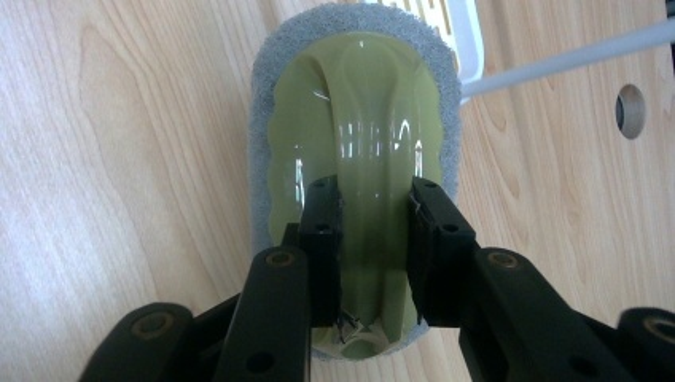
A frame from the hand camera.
Check which of the spot at column 155, row 363 and the yellow-green scrub brush is farther from the camera. the yellow-green scrub brush
how far past the spot at column 261, row 237 is the spot at column 131, row 298, depth-wise
(in m) 0.026 m
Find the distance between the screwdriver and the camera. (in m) This photo doesn't show any screwdriver.
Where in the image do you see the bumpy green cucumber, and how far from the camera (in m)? I can't tell, because I don't see any bumpy green cucumber.
